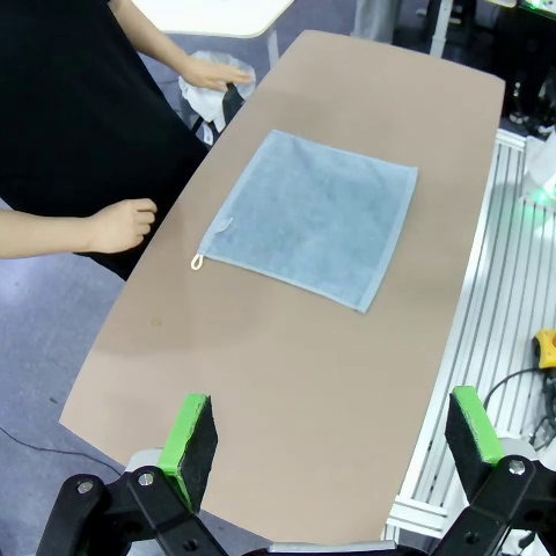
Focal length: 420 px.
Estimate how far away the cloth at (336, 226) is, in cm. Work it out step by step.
Real size ≈ 34.7 cm
Opposite edges: (229, 197), (395, 242)
Size in the image = √((395 - 229)² + (242 - 197)²) = 172 px
Distance = focal length × real size / size in the image = 420 × 34.7 / 172 = 84.7 cm
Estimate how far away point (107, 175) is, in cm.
70.5
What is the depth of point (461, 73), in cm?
100.7
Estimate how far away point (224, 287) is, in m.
0.750
